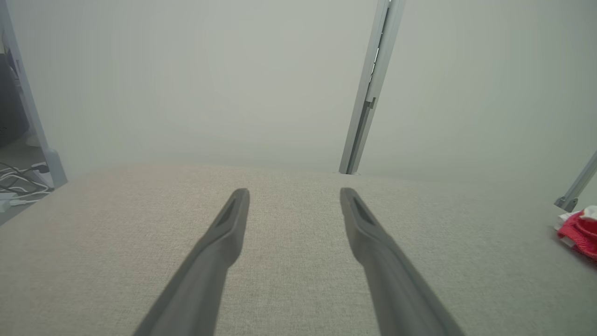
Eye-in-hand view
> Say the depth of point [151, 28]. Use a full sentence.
The photo places point [151, 28] at a depth of 58.8 centimetres.
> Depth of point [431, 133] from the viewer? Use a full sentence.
The range from the camera to point [431, 133] is 77.8 centimetres.
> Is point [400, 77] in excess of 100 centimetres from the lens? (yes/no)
No.
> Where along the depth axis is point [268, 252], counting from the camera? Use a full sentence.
The distance between the lens and point [268, 252] is 25.9 centimetres.
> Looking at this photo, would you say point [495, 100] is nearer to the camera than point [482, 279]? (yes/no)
No.
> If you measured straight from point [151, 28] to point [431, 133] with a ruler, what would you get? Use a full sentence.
The real-world distance between point [151, 28] and point [431, 133] is approximately 90.9 centimetres.
